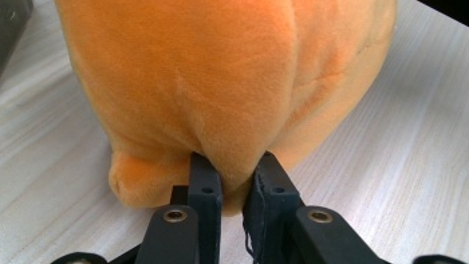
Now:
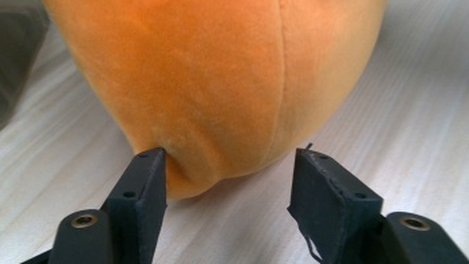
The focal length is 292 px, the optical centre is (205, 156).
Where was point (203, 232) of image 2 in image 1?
hidden
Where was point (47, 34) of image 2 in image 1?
[29, 22]
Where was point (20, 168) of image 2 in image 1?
out of view
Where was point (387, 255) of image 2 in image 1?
on the gripper
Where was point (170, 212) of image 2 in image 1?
hidden
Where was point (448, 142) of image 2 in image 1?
[401, 180]
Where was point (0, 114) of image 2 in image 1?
out of view
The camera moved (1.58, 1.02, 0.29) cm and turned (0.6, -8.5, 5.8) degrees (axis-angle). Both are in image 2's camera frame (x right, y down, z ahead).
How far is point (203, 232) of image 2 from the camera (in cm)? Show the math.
Match in image 1: hidden, so can't triangulate
Depth by eye: about 12.8 cm
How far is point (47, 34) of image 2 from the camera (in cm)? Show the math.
Match in image 1: (29, 22)
Lens distortion: small
With the camera's turn undone = (29, 22) rotated by (-0.6, 8.5, -5.8) degrees = (73, 50)
Parallax in x = 73 - 47 = 26 px
Pixels from centre = 73 - 205 = -132 px
Depth = (focal length * move right - pixels from centre * move ahead) / parallax = (292 * 1.58 - (-132) * 0.29) / 26 = (461.36 - (-38.28)) / 26 = 499.64 / 26 = 19.2 cm
